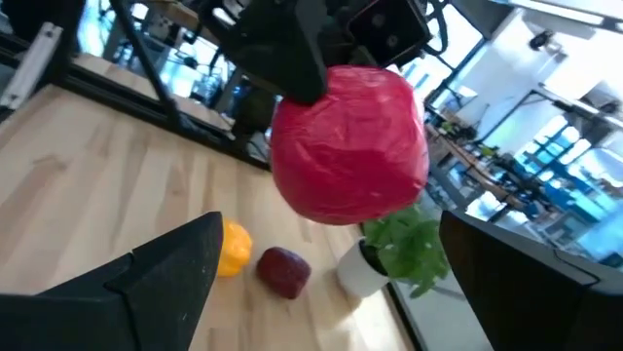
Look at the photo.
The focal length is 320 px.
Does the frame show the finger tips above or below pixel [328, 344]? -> above
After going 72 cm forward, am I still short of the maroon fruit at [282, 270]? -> no
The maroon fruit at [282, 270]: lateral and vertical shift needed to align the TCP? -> left: 5.3 cm, down: 25.2 cm
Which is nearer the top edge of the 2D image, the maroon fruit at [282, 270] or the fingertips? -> the fingertips
